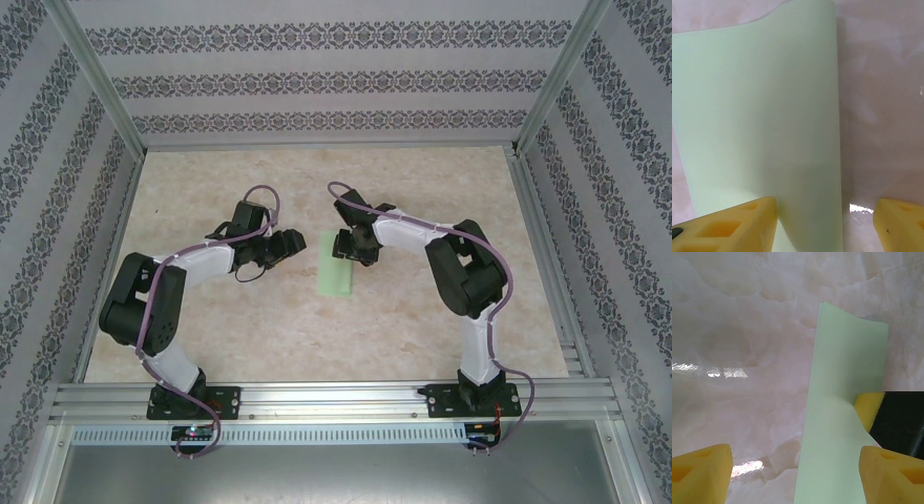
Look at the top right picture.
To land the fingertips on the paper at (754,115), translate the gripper 3.2 cm to the left, 3.8 cm up and 1.5 cm forward.
